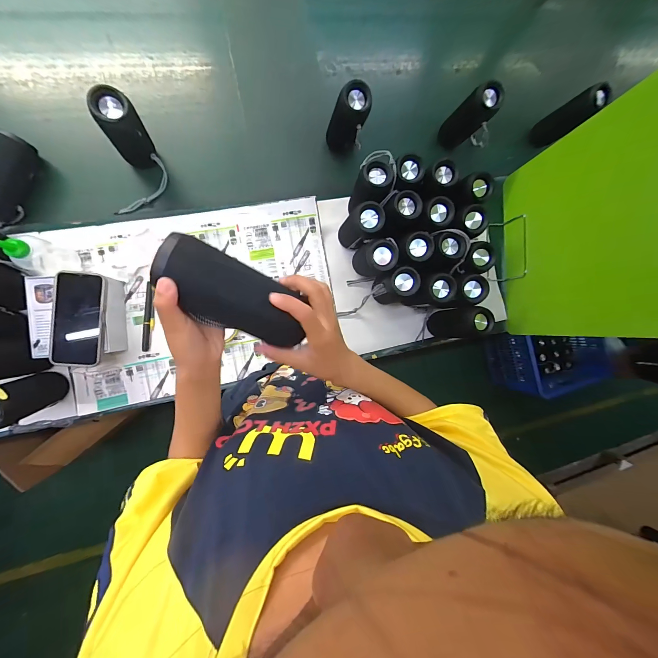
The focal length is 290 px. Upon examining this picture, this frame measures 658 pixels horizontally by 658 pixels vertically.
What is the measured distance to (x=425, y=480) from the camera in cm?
24.8

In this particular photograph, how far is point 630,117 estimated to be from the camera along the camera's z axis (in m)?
0.489

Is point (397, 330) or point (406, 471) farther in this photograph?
point (397, 330)

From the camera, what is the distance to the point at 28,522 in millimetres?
1250

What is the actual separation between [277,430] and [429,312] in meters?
0.495

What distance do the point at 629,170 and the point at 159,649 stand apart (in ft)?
2.445

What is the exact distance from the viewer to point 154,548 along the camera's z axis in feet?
0.788

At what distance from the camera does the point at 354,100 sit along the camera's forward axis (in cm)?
56.5

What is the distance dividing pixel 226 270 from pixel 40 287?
0.459m

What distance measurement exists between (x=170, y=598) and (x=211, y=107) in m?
0.848

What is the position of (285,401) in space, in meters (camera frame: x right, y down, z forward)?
(-0.056, 0.094, 0.380)

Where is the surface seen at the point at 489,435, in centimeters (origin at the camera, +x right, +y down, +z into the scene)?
(20.5, 13.6, 37.4)

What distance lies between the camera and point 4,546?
1.207 metres

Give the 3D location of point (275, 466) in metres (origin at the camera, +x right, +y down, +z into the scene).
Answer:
(-0.050, 0.127, 0.272)

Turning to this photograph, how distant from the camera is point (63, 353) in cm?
51.2

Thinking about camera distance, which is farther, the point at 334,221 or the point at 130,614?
the point at 334,221

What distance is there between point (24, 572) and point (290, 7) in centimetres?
223.8

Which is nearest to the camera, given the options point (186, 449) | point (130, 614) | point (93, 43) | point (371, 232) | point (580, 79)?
point (130, 614)

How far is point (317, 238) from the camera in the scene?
673 millimetres

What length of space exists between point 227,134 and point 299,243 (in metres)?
0.313

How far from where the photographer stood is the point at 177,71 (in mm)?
642

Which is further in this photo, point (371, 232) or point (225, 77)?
point (225, 77)

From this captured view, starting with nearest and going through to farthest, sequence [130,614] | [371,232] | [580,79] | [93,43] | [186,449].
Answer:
[130,614], [186,449], [371,232], [93,43], [580,79]
